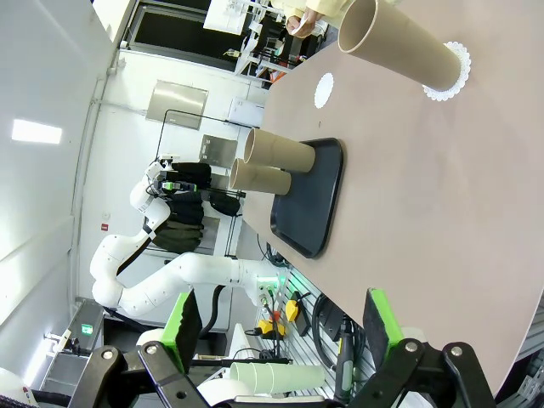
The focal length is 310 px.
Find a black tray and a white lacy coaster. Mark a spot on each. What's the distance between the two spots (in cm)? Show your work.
Black tray: pixel (301, 216), depth ≈ 75.0 cm
White lacy coaster: pixel (437, 95), depth ≈ 37.3 cm
Gap across the image ≈ 24.0 cm
Depth gap = 75.0 - 37.3 = 37.7 cm
Distance = sqrt(gap across the image^2 + depth gap^2) = sqrt(24.0^2 + 37.7^2) = 44.7 cm
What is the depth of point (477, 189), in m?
0.30
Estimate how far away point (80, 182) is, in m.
3.69
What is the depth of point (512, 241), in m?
0.25
